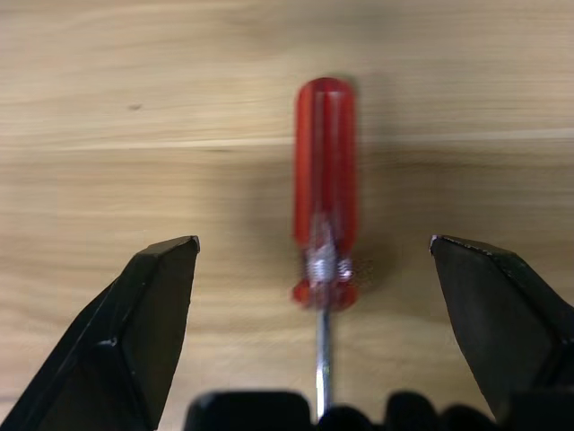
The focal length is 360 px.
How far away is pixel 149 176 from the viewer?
154mm

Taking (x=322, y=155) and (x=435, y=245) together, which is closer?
(x=435, y=245)

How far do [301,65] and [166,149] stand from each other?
7.0 centimetres

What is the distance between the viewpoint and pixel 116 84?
0.164 m

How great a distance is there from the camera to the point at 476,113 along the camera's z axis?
0.144 m

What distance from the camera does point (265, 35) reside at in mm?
159

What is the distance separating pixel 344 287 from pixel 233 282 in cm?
4.4

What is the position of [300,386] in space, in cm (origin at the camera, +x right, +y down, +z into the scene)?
(0.5, 6.3, 13.2)

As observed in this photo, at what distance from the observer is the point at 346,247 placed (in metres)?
0.128

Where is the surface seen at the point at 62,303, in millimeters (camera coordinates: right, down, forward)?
(-97, 36, 150)

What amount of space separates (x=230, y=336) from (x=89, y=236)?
0.252 feet

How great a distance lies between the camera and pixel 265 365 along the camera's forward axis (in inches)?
5.28

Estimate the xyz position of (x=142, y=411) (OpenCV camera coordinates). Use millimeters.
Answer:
(-28, 37, 66)

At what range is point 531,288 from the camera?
68 mm

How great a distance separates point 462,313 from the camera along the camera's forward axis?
86 mm

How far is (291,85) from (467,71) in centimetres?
7.5

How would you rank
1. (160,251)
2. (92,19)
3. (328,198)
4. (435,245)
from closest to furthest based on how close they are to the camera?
1. (160,251)
2. (435,245)
3. (328,198)
4. (92,19)

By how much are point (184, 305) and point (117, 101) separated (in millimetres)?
118

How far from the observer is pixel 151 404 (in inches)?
2.70

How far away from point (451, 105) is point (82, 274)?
0.172 m

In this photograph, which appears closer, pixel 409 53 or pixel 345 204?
pixel 345 204

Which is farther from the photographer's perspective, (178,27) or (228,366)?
(178,27)

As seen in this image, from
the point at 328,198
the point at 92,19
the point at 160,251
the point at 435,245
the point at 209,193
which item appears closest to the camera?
the point at 160,251
